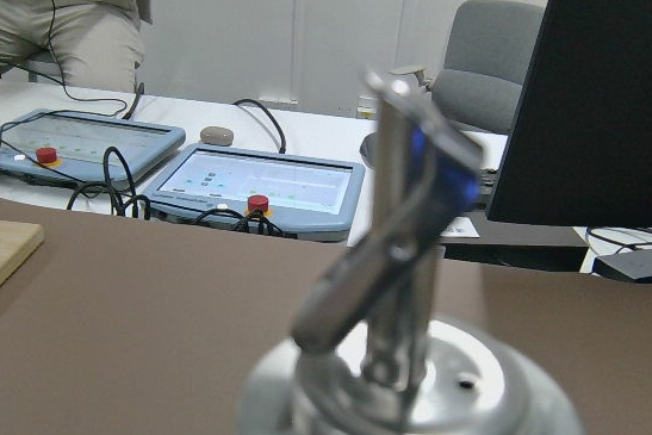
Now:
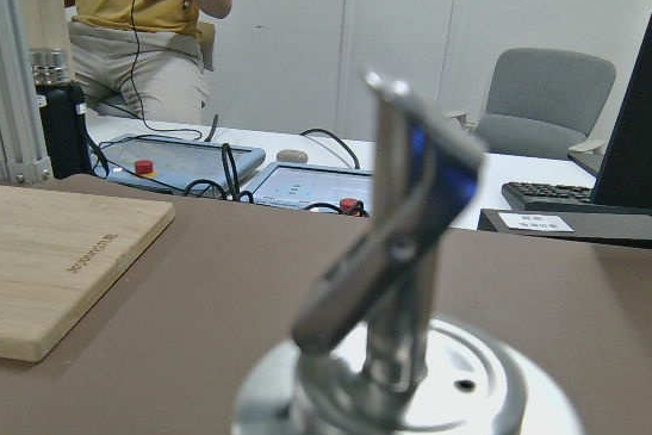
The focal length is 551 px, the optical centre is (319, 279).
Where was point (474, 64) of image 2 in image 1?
[434, 15]
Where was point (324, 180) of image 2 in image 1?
[242, 167]
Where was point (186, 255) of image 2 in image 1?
[44, 291]
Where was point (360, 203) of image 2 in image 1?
[265, 203]
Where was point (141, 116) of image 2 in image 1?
[66, 80]
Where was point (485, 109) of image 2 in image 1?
[443, 63]
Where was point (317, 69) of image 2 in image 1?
[270, 17]
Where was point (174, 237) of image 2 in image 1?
[38, 267]
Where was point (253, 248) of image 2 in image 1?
[120, 279]
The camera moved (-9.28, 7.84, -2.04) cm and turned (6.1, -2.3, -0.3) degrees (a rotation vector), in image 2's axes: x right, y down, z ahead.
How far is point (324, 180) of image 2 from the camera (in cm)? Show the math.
Same point in image 1: (242, 167)
Lens distortion: small
Corrected for the turn = (242, 167) rotated by (-6.1, 2.3, 0.3) degrees = (266, 227)
Disparity in x = 266 - 324 = -58 px
Pixels from centre = 266 - 319 = -53 px
Depth = (focal length * move right - pixels from centre * move ahead) / disparity = (551 * (-9.28) - (-53) * (-2.04)) / (-58) = (-5113.28 - 108.12) / (-58) = -5221.4 / (-58) = 90.0 cm
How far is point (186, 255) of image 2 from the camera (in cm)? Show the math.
Same point in image 1: (44, 291)
Lens distortion: small
Corrected for the turn = (44, 291) rotated by (-6.1, 2.3, 0.3) degrees = (69, 348)
Disparity in x = 69 - 186 = -117 px
Pixels from centre = 69 - 319 = -250 px
Depth = (focal length * move right - pixels from centre * move ahead) / disparity = (551 * (-9.28) - (-250) * (-2.04)) / (-117) = (-5113.28 - 510) / (-117) = -5623.28 / (-117) = 48.1 cm
